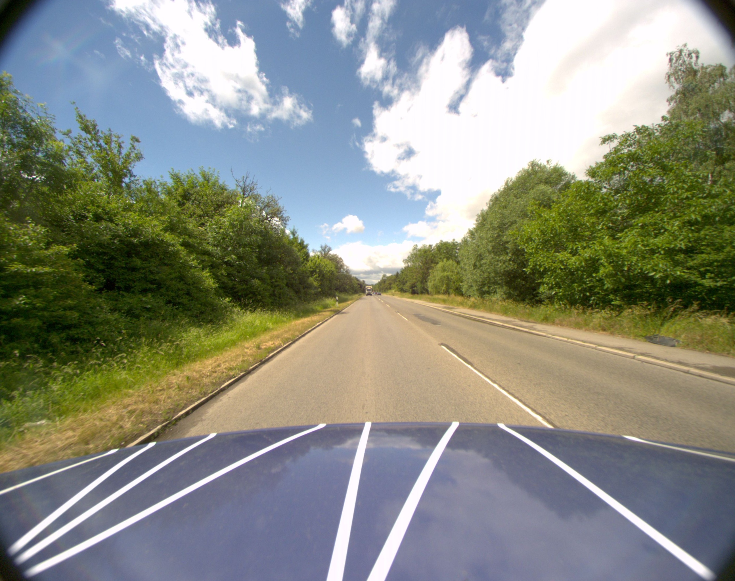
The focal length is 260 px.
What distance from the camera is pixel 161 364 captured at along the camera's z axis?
5.78 metres

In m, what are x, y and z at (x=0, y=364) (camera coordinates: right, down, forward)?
(-6.26, 1.26, 4.43)

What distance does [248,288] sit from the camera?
601 inches

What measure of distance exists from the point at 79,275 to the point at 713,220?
67.8 feet

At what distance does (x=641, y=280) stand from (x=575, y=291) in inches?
98.7

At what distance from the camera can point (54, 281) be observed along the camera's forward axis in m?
5.30

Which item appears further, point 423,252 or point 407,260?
point 407,260

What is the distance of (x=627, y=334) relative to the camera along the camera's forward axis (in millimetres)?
8351

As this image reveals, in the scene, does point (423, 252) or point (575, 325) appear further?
point (423, 252)

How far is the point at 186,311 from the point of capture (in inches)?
401

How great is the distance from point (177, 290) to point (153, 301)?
2.66 ft

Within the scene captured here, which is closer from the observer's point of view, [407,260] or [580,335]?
[580,335]

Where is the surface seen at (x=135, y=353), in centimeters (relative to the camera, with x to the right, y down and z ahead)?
(-558, 152, 623)

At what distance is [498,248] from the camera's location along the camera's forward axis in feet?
60.0

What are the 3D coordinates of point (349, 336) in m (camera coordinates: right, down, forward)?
(-0.68, 1.72, 9.55)

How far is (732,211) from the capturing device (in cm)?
992

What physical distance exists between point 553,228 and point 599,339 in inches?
223

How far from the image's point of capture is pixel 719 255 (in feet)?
25.0

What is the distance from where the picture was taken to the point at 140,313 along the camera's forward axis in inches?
310

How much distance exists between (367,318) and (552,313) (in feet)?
30.3

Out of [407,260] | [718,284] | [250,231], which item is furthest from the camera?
[407,260]

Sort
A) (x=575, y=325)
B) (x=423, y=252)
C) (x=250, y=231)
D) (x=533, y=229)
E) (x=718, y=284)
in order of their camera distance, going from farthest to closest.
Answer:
(x=423, y=252) > (x=250, y=231) > (x=533, y=229) > (x=575, y=325) > (x=718, y=284)

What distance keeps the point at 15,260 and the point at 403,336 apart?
9.26 metres
